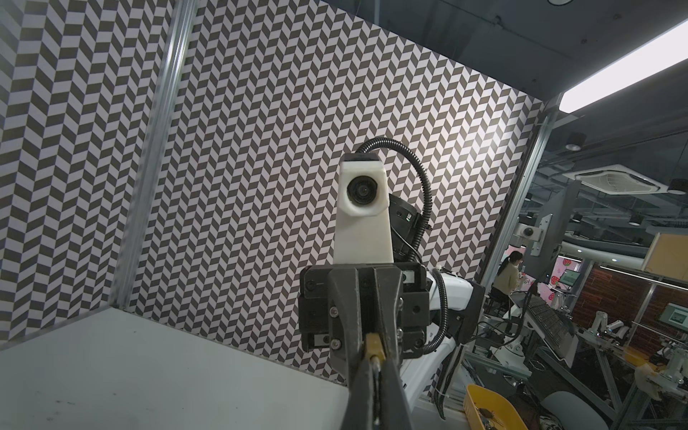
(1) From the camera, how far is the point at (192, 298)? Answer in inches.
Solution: 28.2 inches
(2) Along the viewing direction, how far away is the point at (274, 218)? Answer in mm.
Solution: 701 millimetres
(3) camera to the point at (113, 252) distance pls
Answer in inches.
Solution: 25.5 inches
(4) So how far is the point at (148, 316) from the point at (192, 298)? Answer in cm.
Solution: 13.7 centimetres
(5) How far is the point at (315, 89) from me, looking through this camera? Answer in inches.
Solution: 25.9 inches
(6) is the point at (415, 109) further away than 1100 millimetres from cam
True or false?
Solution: false
